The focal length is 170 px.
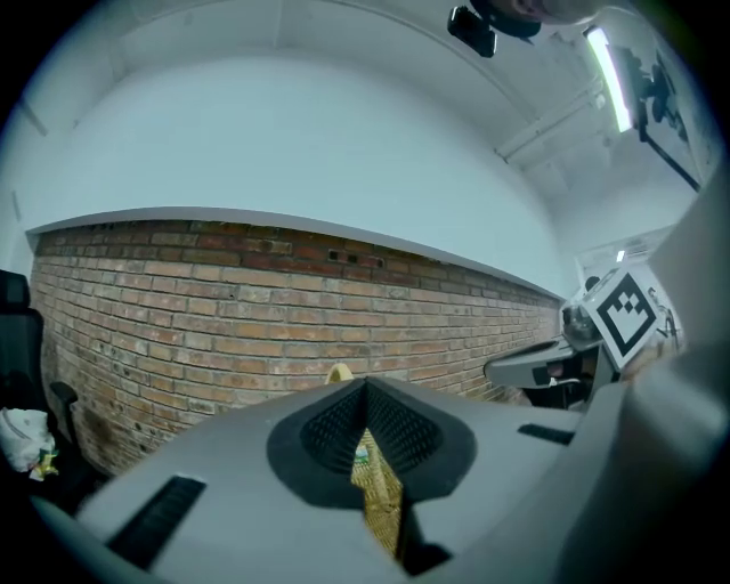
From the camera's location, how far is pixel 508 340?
1016mm

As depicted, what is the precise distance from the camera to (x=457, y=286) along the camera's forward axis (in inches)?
33.75

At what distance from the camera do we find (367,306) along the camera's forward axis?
0.660 meters

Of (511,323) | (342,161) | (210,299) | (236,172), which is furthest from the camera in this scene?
(511,323)

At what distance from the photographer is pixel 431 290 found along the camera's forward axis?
0.785 m

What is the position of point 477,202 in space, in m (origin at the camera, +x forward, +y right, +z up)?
(0.818, 0.649, 0.524)

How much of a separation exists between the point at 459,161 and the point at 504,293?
3.123 feet

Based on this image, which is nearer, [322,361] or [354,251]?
[322,361]

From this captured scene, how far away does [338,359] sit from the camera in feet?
1.946

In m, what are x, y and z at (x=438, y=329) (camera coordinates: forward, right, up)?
(0.774, 0.354, -0.169)

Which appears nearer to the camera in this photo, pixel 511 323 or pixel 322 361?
pixel 322 361

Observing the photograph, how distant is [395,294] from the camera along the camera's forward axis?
2.328 feet

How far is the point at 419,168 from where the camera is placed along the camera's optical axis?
2.214ft

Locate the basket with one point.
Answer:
(381, 508)

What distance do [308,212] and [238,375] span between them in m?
0.571

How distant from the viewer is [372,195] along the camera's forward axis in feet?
1.843

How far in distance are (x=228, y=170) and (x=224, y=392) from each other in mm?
727

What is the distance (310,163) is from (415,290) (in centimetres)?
64.8
